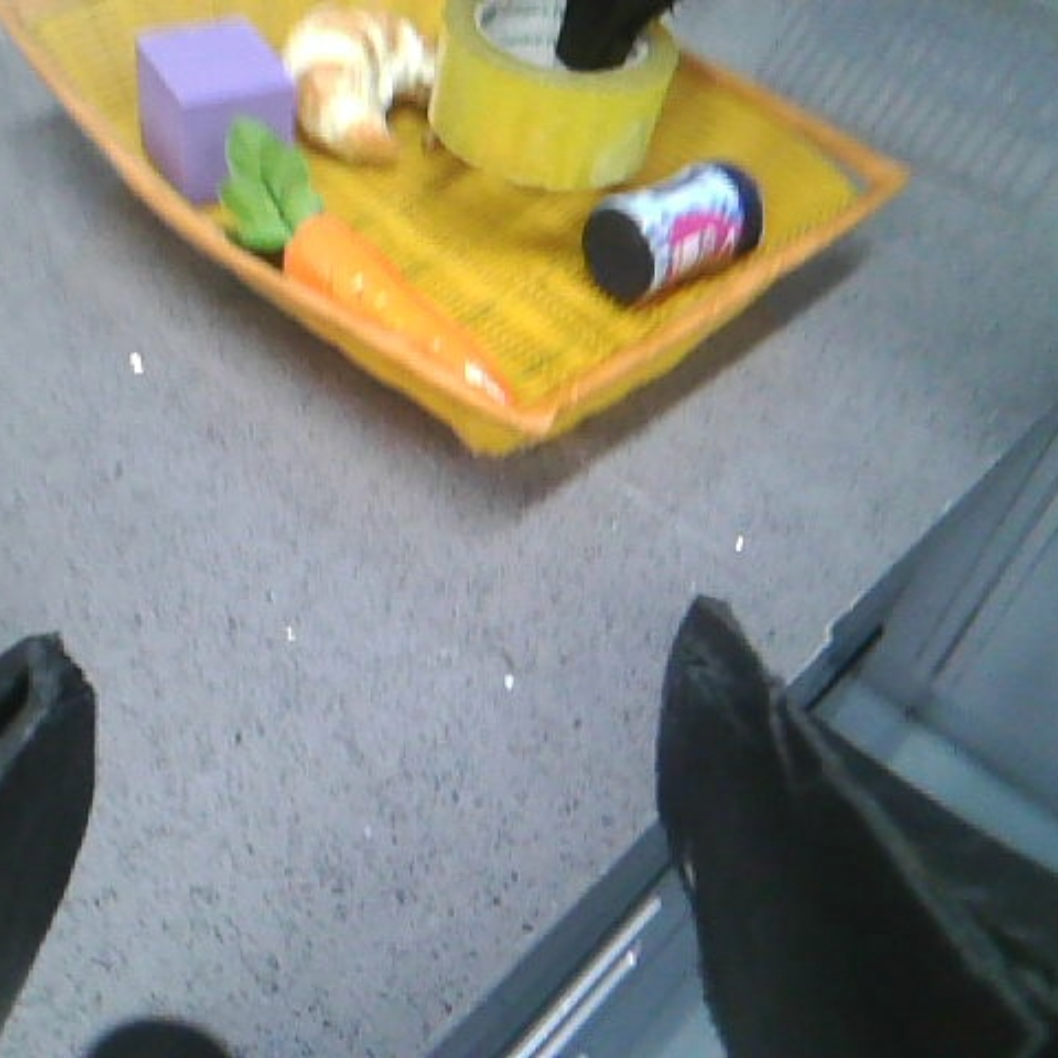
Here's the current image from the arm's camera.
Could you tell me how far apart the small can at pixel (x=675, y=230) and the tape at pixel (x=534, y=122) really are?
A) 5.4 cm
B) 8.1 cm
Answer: B) 8.1 cm
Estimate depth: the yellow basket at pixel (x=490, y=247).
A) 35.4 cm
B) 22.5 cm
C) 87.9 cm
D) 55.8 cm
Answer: D) 55.8 cm
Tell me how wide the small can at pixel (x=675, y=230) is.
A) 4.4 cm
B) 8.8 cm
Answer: A) 4.4 cm
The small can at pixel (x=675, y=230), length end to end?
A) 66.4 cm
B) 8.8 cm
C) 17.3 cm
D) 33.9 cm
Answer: B) 8.8 cm
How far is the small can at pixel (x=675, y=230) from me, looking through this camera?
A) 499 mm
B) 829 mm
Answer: A) 499 mm
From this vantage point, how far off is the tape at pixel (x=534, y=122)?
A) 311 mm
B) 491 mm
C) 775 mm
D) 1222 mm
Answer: B) 491 mm
